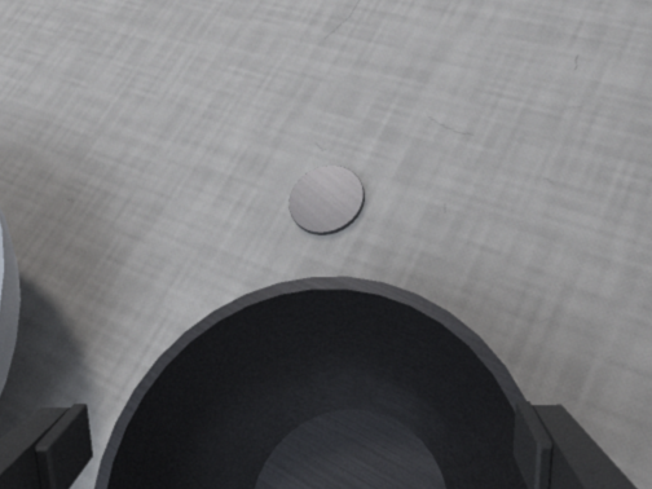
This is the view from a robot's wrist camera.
Q1. Pick the farther one: the point at (326, 371) or the coin seen at (326, 199). Return JSON.
A1. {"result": "coin seen at (326, 199)"}

Q2. Pick the farther one: the point at (25, 285) or the bowl seen at (320, 448). Return JSON.
A2. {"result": "point at (25, 285)"}

Q3. Pick the farther one: the point at (267, 3) or the point at (386, 427). Return JSON.
A3. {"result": "point at (267, 3)"}

